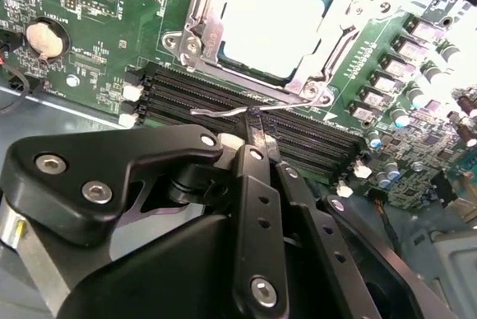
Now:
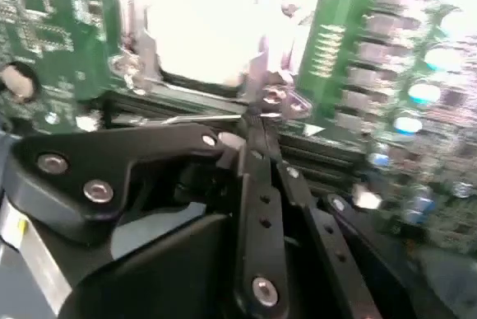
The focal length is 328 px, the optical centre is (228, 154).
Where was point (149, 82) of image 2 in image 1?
[203, 62]
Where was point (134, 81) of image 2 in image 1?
[187, 59]
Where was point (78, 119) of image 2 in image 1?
[105, 85]
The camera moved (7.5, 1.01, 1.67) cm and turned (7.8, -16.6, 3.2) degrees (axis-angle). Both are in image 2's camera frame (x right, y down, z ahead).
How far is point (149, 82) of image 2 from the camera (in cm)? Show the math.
Same point in image 1: (203, 62)
Lens distortion: small
With the camera's turn undone = (203, 62) rotated by (-7.8, 16.6, -3.2) degrees = (295, 107)
Disparity in x = 295 - 149 = 146 px
Pixels from centre = 295 - 228 = 67 px
Depth = (focal length * move right - pixels from centre * move ahead) / disparity = (328 * 7.5 - 67 * 1.67) / 146 = (2460 - 111.89) / 146 = 2348.11 / 146 = 16.1 cm
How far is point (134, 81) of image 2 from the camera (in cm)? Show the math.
Same point in image 1: (187, 59)
Lens distortion: small
With the camera's turn undone = (187, 59) rotated by (-7.8, 16.6, -3.2) degrees = (279, 106)
Disparity in x = 279 - 134 = 145 px
Pixels from centre = 279 - 228 = 51 px
Depth = (focal length * move right - pixels from centre * move ahead) / disparity = (328 * 7.5 - 51 * 1.67) / 145 = (2460 - 85.17) / 145 = 2374.83 / 145 = 16.4 cm
